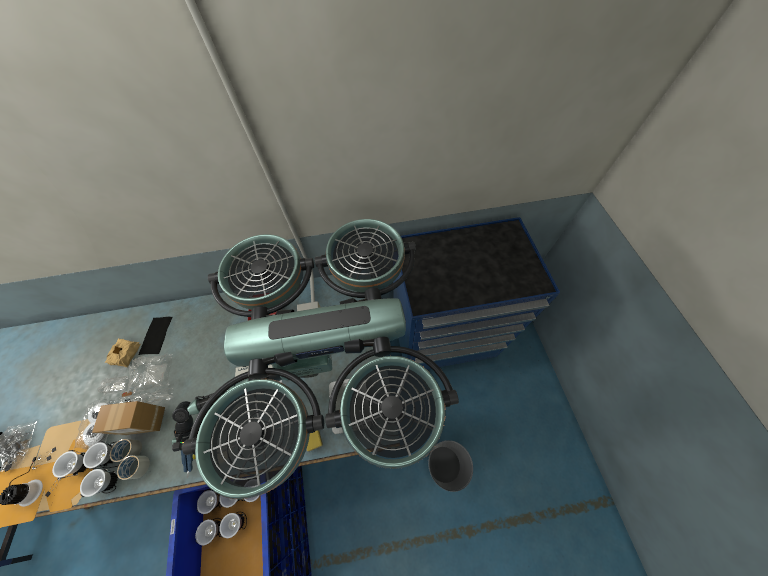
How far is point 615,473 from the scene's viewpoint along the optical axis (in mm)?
1686

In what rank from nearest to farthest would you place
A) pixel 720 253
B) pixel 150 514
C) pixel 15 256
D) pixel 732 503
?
pixel 720 253 → pixel 732 503 → pixel 15 256 → pixel 150 514

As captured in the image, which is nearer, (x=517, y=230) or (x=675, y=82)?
(x=675, y=82)

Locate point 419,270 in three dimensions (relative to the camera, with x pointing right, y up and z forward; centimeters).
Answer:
(17.0, 8.4, 143.5)

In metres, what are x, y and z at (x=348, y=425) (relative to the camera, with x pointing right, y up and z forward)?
(-0.082, -0.318, 0.691)

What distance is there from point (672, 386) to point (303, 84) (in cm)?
182.2

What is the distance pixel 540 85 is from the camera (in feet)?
3.304

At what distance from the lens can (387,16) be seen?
0.782 meters

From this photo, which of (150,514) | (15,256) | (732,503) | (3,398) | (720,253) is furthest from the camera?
(150,514)

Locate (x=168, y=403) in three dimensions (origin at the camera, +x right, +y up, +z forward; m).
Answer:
(-0.983, -0.527, 1.365)

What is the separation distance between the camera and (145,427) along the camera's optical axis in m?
1.233

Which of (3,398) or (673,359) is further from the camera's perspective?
(3,398)

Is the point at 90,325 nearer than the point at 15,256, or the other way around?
the point at 15,256

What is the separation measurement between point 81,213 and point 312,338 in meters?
1.103

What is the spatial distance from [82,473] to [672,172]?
263.1cm

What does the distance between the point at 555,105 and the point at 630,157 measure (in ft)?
1.639

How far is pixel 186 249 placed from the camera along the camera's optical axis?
138.7 cm

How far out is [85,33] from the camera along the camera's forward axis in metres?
0.714

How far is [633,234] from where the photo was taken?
1.335m

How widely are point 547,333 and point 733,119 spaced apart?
1466 millimetres

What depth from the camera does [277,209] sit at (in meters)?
1.274

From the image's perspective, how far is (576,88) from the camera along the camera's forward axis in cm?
103.8

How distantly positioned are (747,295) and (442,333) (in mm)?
1037
